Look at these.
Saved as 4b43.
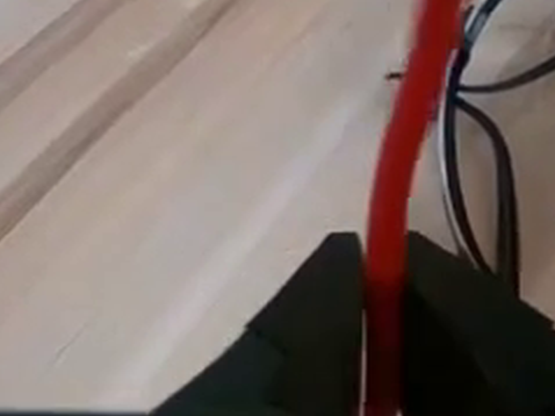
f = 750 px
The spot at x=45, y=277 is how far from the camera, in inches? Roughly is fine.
10
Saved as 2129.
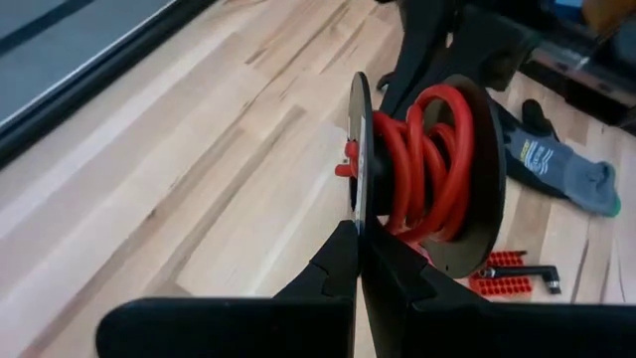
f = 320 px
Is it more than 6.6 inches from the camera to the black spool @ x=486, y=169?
no
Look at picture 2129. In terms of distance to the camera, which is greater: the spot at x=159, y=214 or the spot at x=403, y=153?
spot at x=159, y=214
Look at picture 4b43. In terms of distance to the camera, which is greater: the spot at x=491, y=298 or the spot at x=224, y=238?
spot at x=224, y=238
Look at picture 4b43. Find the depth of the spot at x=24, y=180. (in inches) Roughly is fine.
11
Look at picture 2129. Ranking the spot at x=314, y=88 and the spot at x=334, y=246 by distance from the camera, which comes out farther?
spot at x=314, y=88
